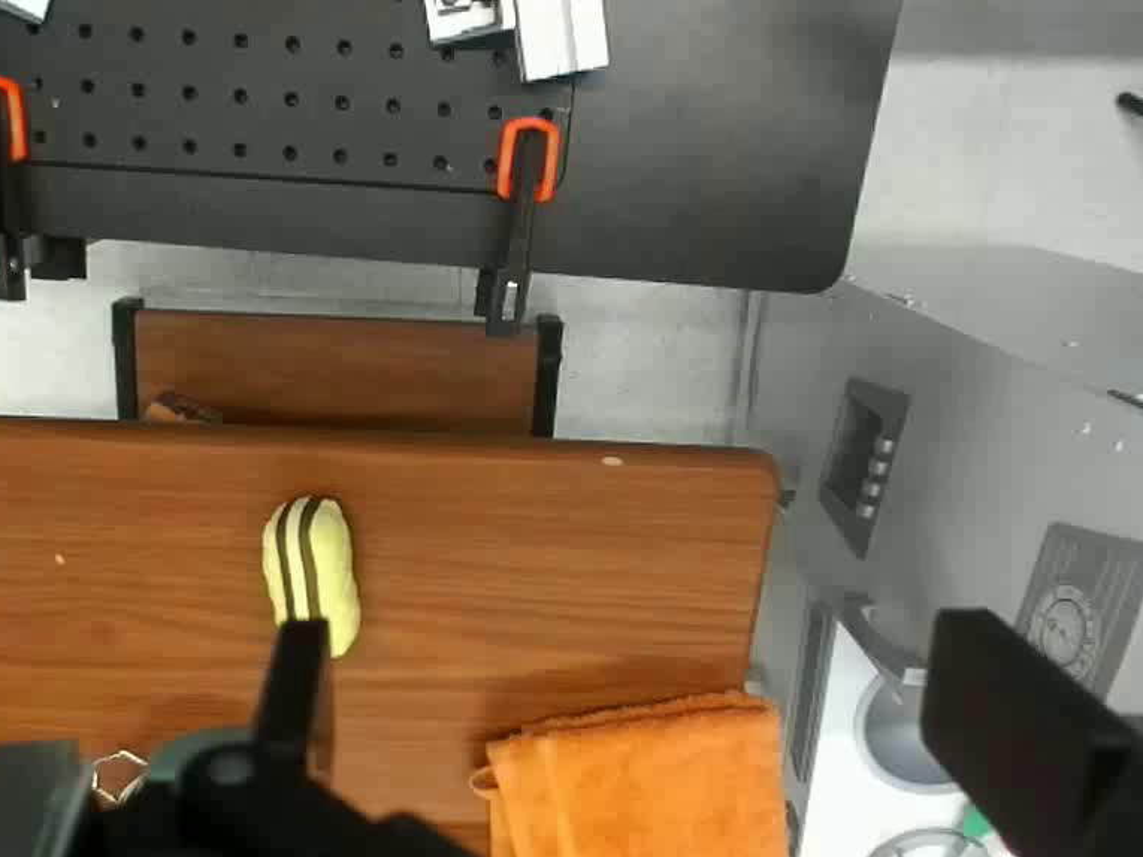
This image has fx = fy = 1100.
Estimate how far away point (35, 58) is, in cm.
54.6
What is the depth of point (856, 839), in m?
1.098
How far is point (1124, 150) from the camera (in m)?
1.218
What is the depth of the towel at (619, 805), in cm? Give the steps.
True size ~ 18.2 cm
Opposite edges: (489, 817), (784, 790)
Size in pixels = sqrt((784 - 489)**2 + (817 - 790)**2) = 296 px
Distance from the camera = focal length * true size / size in pixels = 1100 * 18.2 / 296 = 67.6 cm
